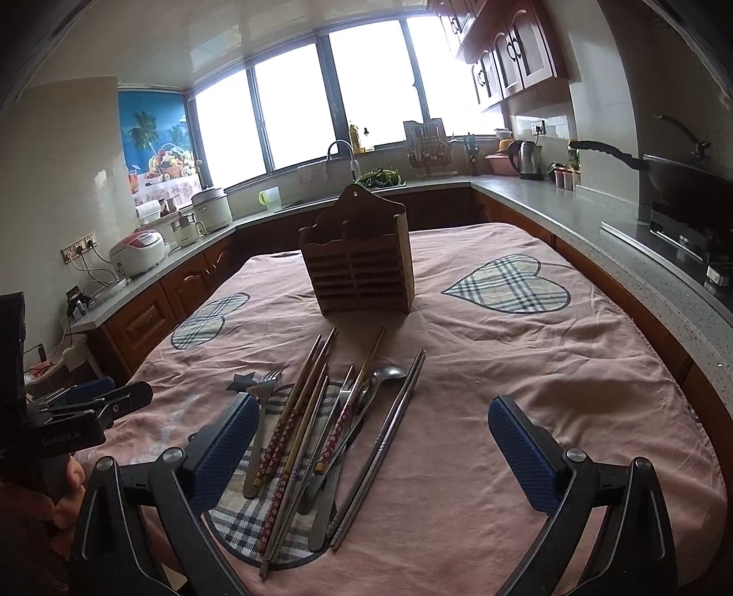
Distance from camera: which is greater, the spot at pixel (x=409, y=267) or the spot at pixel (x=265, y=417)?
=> The spot at pixel (x=409, y=267).
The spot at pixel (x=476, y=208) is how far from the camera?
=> 130.1cm.
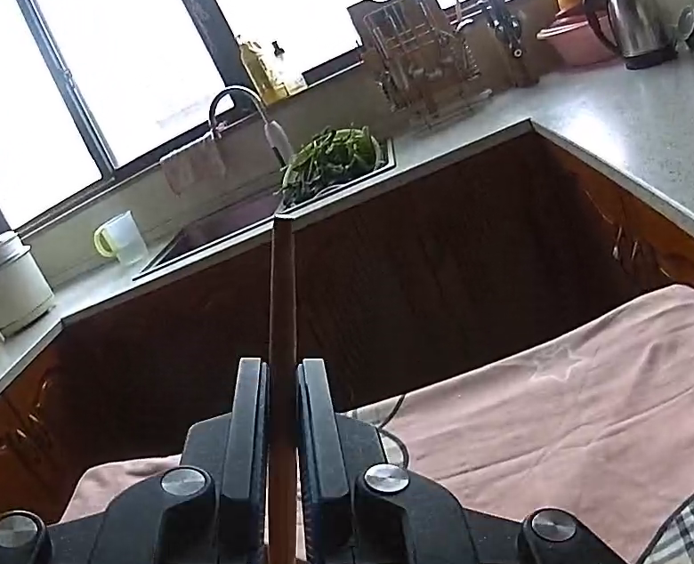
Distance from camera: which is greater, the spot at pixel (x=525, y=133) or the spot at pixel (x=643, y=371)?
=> The spot at pixel (x=525, y=133).
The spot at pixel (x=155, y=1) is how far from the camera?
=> 180.9cm.
